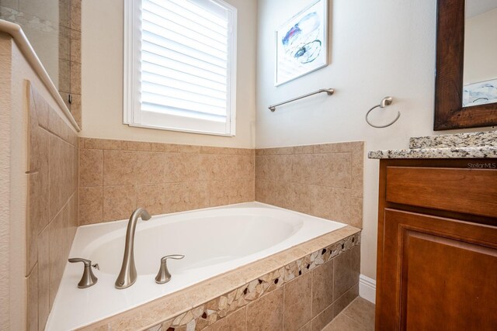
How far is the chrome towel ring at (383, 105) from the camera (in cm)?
111.0
